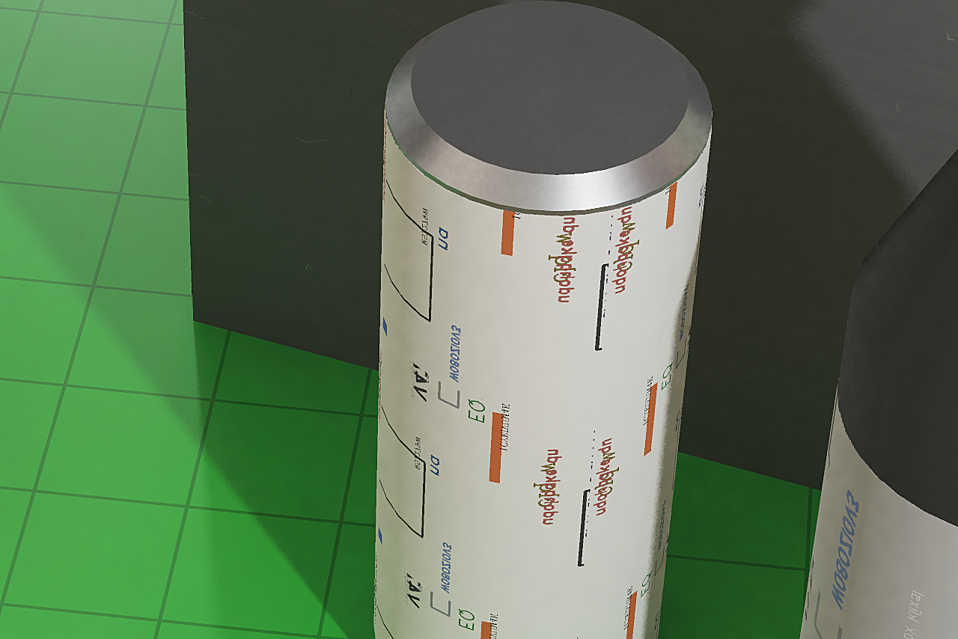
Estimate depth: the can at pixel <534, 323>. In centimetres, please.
In camera coordinates, the can at pixel <534, 323> has a depth of 54.1 cm.
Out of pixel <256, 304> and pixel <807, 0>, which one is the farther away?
Checking pixel <256, 304> against pixel <807, 0>, the farther from the camera turns out to be pixel <256, 304>.
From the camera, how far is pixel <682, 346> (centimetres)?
The distance from the camera to pixel <682, 346> comes out to 56.6 cm.
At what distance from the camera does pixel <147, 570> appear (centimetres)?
The z-distance from the camera to pixel <147, 570> is 64.2 cm.
